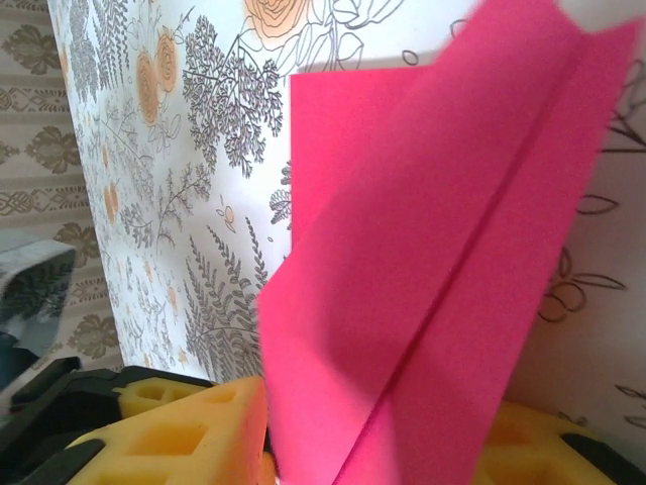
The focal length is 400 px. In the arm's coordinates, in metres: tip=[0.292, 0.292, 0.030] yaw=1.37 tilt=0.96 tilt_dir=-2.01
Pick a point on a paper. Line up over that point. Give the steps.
Paper: at (425, 211)
Going straight down, the gripper lands at: (348, 384)
Error right in the picture ~ 0.017 m
Error up in the picture ~ 0.044 m
Picture right, in the arm's axes = (cos(yaw), sin(yaw)) = (cos(1.37), sin(1.37)) = (0.199, 0.980)
Picture up, in the arm's axes = (-sin(yaw), cos(yaw)) = (-0.980, 0.199)
Move = error right * picture right + error up * picture up = 0.017 * (0.199, 0.980) + 0.044 * (-0.980, 0.199) = (-0.040, 0.025) m
Target = tip + move = (0.292, 0.292) + (-0.040, 0.025) = (0.252, 0.317) m
Distance to move = sqrt((-0.040)**2 + 0.025**2) = 0.047 m
Lined up before the move (within 0.02 m)? 0.047 >= 0.02, so no
